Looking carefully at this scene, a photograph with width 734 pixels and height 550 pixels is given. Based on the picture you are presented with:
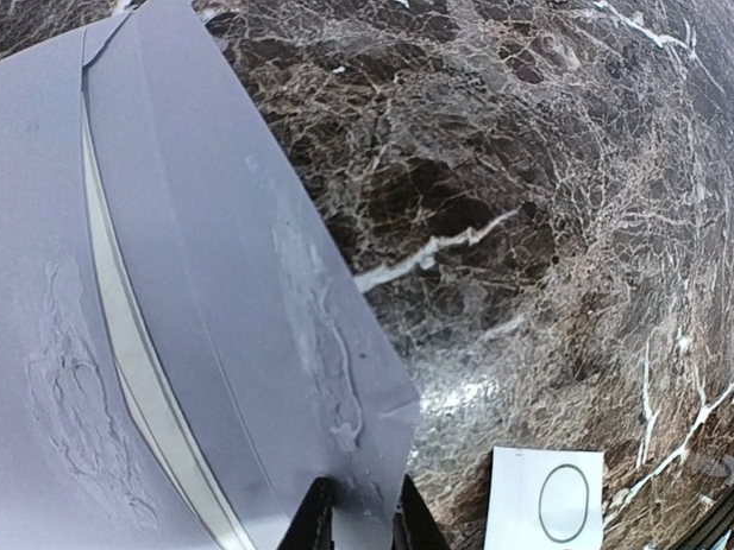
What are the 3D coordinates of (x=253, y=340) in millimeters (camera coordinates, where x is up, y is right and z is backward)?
(-17, -29, -101)

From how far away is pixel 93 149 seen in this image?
8.6cm

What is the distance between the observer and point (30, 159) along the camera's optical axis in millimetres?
80

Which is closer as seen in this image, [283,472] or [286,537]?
[286,537]

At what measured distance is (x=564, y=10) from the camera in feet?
0.43

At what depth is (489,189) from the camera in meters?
0.12

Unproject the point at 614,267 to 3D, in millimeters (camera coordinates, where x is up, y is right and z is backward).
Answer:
(3, 99, -142)

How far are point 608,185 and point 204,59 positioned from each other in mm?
149

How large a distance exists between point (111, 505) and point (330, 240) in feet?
0.33

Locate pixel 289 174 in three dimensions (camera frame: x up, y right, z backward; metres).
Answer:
(0.026, -0.020, -0.102)

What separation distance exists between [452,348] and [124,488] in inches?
4.19

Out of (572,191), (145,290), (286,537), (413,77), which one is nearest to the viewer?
(286,537)

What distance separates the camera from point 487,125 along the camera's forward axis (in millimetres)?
121

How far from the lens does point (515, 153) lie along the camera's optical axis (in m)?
0.12

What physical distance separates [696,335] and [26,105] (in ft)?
0.98

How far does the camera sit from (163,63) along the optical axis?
0.298 feet

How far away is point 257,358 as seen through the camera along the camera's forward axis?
0.10 metres

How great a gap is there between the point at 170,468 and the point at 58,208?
7.6cm

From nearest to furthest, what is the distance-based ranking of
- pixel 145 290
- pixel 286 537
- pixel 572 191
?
pixel 286 537 → pixel 145 290 → pixel 572 191

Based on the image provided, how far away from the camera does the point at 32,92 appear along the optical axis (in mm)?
79

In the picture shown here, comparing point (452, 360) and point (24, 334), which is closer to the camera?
point (24, 334)

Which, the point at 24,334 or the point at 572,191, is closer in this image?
the point at 24,334
